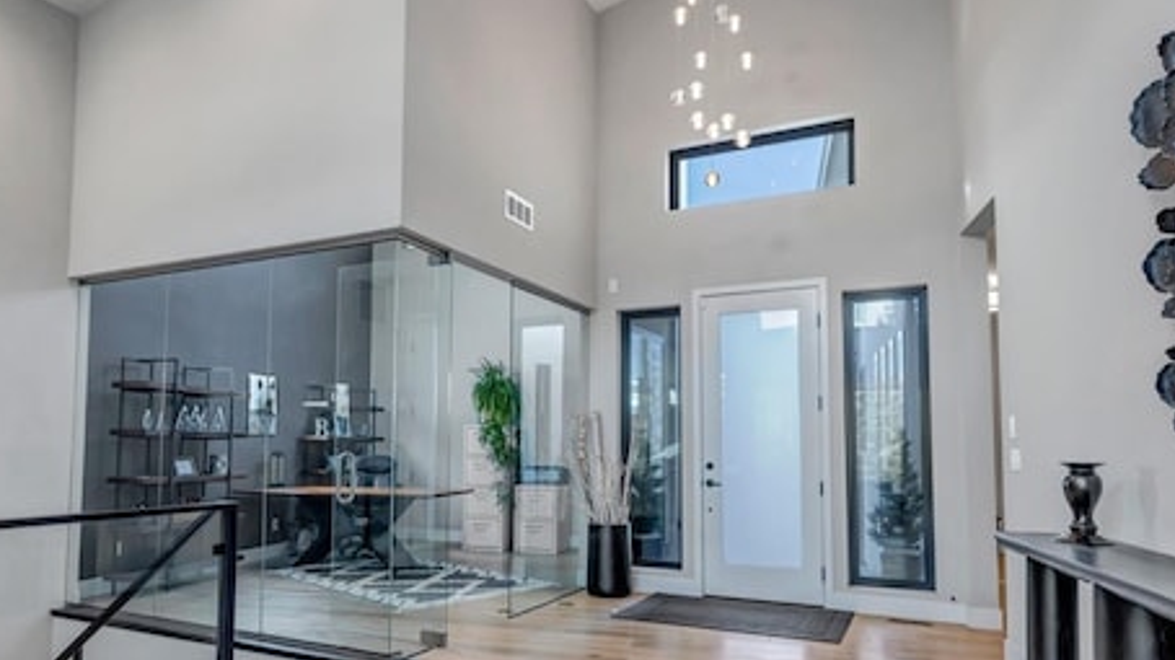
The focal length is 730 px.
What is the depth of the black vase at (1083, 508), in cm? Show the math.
Opposite edges: (1082, 461), (1083, 545)
Physical span ≈ 29.6 cm
Apparent span = √((1083 − 1082)² + (545 − 461)²) = 84 px
Distance from the camera = focal length × physical span / apparent span = 730 × 29.6 / 84 = 257.2 cm
